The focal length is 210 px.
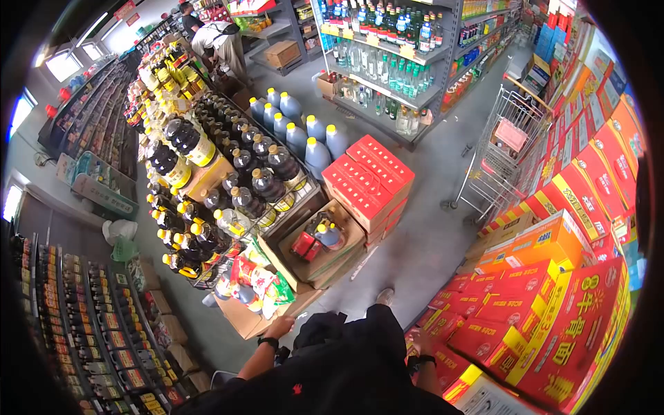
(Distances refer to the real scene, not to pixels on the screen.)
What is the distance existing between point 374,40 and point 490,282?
5.366 ft

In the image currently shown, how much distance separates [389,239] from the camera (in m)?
1.667

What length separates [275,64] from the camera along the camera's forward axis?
8.126ft

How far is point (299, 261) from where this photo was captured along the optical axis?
39.33 inches

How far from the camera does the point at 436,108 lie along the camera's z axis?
1631 millimetres

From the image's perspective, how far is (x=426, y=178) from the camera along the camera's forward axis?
179.1 centimetres

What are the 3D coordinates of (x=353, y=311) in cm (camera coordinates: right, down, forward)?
(18.1, 75.3, 137.6)

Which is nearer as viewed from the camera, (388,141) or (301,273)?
(301,273)

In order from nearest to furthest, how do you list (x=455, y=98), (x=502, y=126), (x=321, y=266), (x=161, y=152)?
(x=161, y=152) → (x=321, y=266) → (x=502, y=126) → (x=455, y=98)

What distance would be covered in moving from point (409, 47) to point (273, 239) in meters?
1.358

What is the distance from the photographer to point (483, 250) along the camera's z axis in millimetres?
1149

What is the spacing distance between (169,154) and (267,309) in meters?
0.768

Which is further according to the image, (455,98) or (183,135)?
(455,98)

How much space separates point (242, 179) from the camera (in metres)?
0.891

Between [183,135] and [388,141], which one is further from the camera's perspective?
[388,141]

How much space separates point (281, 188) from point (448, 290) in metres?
1.321

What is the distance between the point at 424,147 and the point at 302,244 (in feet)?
5.189

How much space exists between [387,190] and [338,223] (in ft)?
1.053

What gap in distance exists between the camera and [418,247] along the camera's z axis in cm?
162.1

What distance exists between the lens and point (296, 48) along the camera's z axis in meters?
2.467

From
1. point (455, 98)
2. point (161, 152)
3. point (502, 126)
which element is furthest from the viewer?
point (455, 98)

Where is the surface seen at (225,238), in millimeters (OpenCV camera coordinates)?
(-436, 142, 832)

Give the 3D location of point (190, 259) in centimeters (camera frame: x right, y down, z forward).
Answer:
(-61.7, 24.4, 79.3)
